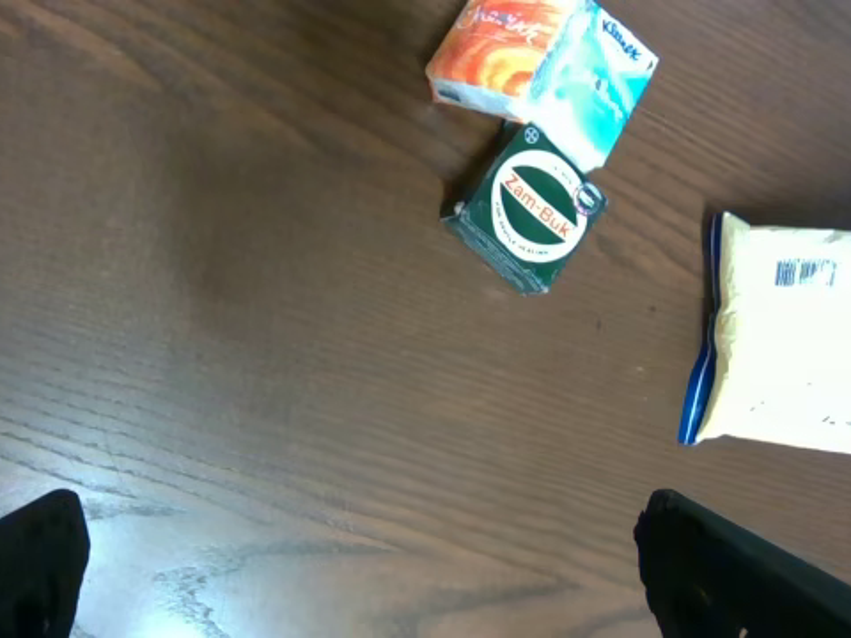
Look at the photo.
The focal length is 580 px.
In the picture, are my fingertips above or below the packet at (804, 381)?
below
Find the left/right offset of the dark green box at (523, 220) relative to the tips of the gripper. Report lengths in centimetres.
8.3 to the right
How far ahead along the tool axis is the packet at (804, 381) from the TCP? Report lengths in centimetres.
22.7
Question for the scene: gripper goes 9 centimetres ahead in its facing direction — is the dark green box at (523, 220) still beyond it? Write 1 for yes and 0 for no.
1
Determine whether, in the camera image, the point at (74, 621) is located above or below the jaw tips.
below
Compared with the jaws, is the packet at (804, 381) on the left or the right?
right
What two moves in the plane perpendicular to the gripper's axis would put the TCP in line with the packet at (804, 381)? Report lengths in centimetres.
27.4 to the right and 11.5 down
